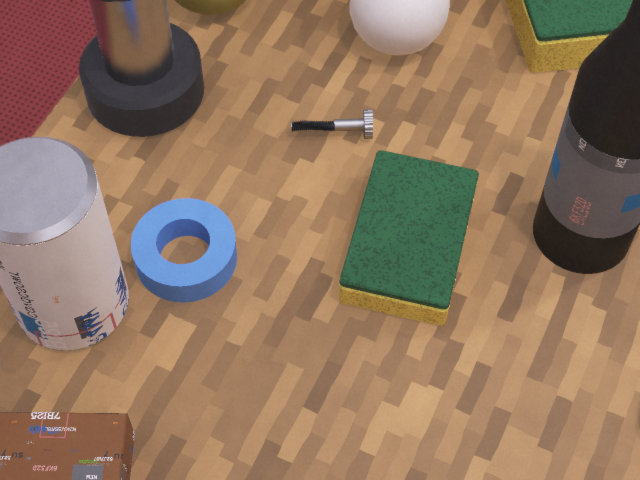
Determine whether the bolt @ (340, 124) is positioned at a distance of less than 150 cm from the camera.
=> Yes
Calculate the distance from the bolt @ (340, 124) to the sponge @ (408, 238).
=> 10.4 cm
What's the depth of the can @ (58, 246) in this frame?
=> 54.7 cm
What's the distance from my viewpoint to pixel (52, 147)?
=> 56.5 cm
How far is the sponge @ (408, 238) from where the picture was taken?
=> 65.0 cm
the depth at pixel (126, 8)?
=> 64.3 cm
Estimate the camera's range to pixel (35, 191).
=> 55.0 cm
